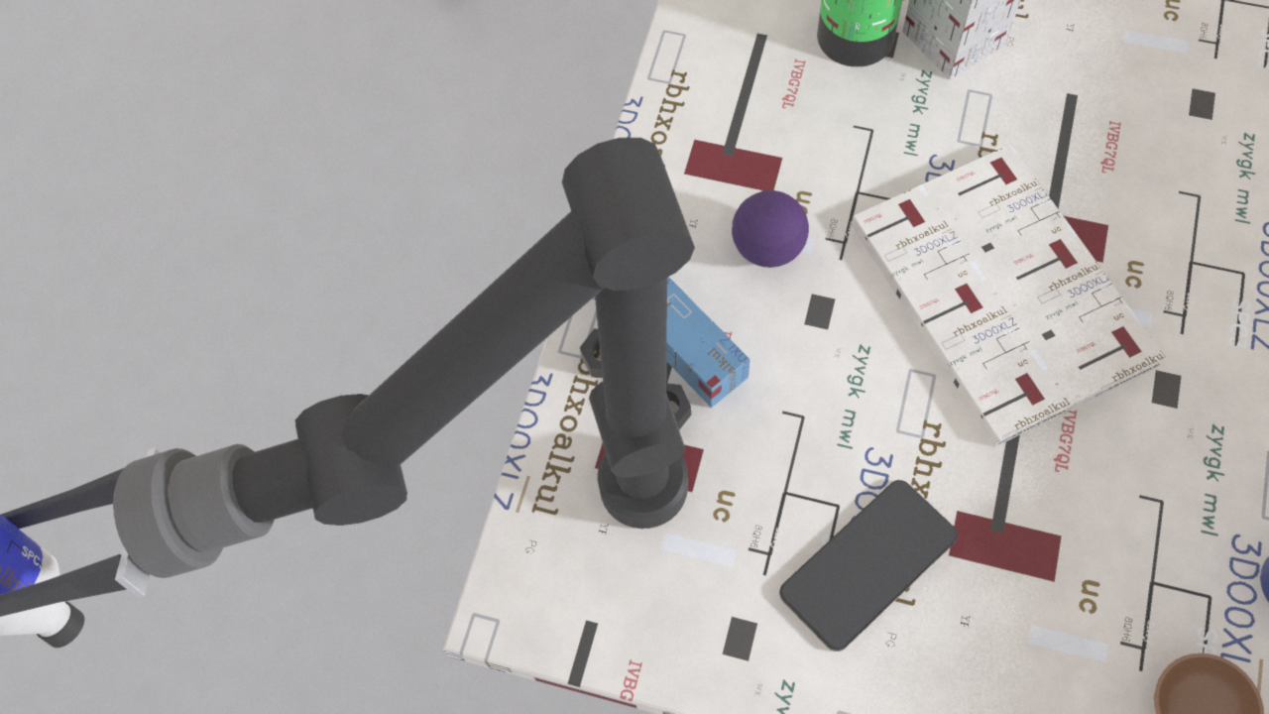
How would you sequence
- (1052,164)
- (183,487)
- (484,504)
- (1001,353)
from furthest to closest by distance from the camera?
1. (484,504)
2. (1052,164)
3. (1001,353)
4. (183,487)

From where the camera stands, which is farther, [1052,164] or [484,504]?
[484,504]

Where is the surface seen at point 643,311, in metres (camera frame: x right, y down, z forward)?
(0.006, -0.027, 0.796)

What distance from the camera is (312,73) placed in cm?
212.9

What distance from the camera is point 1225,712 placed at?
1042 millimetres

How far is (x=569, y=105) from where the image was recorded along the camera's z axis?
6.834ft

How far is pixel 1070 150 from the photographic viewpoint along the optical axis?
4.145ft

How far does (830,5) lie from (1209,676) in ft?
2.196

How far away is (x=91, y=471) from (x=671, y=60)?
1.057 m

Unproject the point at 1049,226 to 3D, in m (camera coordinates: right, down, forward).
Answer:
(0.374, -0.118, 1.211)

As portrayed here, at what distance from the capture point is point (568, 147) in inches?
80.76

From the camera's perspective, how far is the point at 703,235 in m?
1.242

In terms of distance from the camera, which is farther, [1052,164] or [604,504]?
[1052,164]

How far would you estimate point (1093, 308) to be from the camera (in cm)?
117.6

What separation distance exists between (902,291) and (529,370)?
2.655 ft

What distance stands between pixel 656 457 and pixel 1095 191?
20.87 inches

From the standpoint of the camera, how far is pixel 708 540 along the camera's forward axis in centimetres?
112.1
